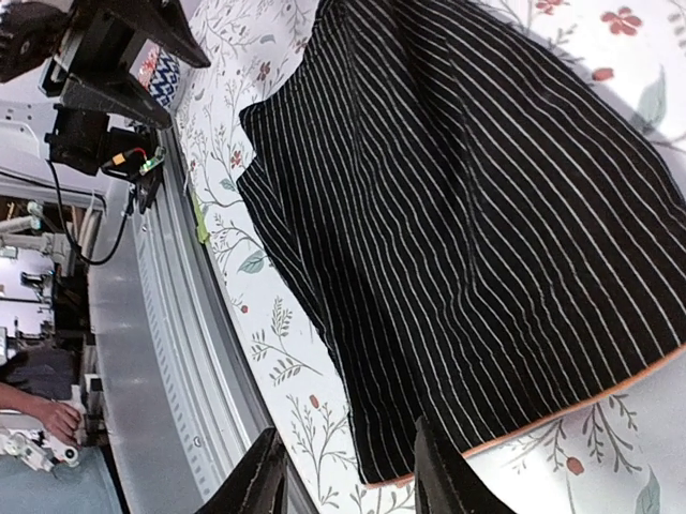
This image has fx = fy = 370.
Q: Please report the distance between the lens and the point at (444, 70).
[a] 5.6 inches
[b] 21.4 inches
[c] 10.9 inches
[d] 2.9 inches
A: a
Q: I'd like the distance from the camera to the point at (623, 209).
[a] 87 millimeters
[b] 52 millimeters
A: a
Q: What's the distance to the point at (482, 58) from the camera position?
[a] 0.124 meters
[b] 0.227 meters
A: a
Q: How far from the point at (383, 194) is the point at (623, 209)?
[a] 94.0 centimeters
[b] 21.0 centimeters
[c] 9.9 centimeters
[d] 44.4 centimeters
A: c
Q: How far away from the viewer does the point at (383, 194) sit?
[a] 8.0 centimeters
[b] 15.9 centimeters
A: b
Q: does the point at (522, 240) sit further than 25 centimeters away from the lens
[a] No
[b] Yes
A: a
